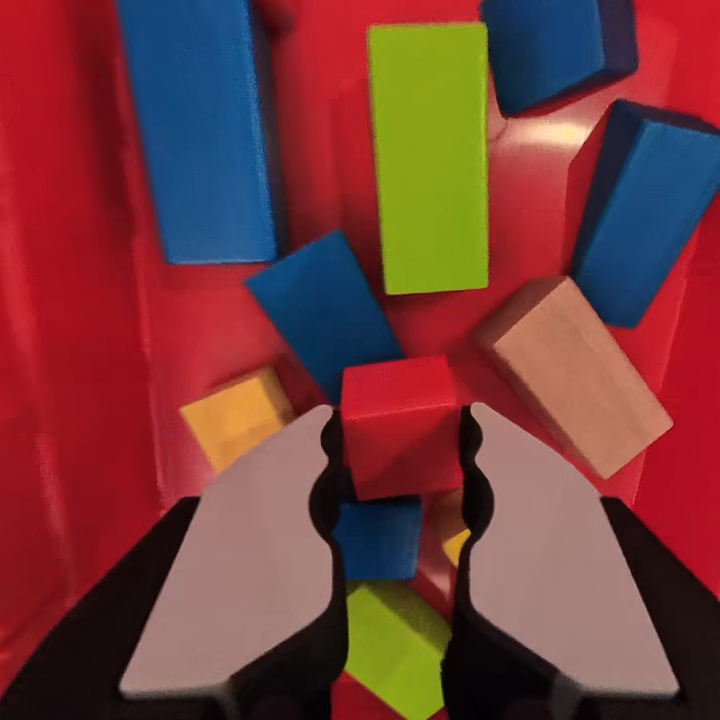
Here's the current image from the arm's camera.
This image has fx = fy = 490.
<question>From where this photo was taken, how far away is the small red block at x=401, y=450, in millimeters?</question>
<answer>129</answer>
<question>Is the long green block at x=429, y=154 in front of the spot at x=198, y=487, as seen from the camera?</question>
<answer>Yes</answer>
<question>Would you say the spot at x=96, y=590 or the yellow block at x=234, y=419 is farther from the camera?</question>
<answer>yellow block at x=234, y=419</answer>
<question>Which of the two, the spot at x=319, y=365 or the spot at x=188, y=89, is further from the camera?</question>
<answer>spot at x=319, y=365</answer>
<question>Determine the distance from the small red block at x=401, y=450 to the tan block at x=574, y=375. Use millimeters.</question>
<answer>58</answer>
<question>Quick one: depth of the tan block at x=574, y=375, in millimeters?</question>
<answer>143</answer>
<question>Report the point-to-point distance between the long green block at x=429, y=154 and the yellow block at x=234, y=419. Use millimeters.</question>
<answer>90</answer>
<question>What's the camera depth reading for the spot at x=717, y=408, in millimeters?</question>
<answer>146</answer>
